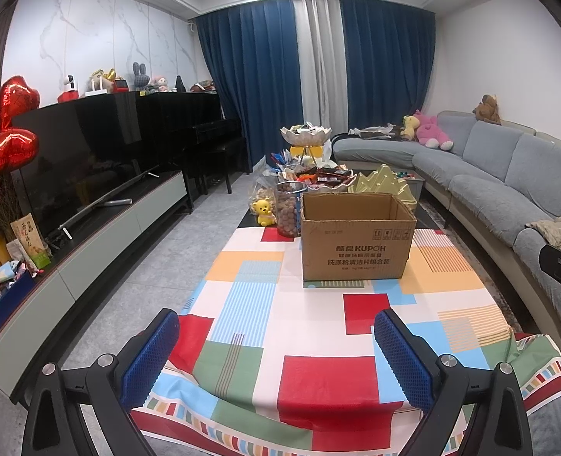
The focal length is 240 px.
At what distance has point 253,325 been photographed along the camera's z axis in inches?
16.28

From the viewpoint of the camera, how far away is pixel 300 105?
255.5cm

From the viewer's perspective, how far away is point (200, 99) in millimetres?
2261

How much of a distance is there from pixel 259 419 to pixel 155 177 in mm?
1879

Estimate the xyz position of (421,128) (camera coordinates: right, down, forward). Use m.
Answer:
(1.588, -1.147, 2.186)

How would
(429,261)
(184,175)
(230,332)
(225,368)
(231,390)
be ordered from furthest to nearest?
(184,175)
(429,261)
(230,332)
(225,368)
(231,390)

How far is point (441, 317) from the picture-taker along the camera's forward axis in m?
0.37

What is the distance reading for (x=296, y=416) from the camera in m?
0.27

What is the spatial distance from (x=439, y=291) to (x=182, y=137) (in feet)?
6.34

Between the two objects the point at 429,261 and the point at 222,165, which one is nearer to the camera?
the point at 429,261

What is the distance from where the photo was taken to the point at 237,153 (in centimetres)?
261.1

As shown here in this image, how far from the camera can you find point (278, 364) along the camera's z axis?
335 millimetres

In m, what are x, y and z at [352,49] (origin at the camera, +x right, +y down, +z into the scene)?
(0.861, -2.155, 2.165)

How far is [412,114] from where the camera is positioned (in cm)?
239.0

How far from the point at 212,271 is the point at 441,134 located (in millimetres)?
2602

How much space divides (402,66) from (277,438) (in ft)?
10.94

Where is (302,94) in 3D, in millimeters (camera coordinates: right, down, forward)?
(264, -1590, 2501)

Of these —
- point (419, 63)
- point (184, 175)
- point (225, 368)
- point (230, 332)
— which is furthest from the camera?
point (419, 63)

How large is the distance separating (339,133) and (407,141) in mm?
856

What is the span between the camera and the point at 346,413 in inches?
10.19

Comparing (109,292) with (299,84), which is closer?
(109,292)

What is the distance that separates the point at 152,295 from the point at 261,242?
2.616ft

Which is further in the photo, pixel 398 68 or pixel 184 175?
pixel 398 68
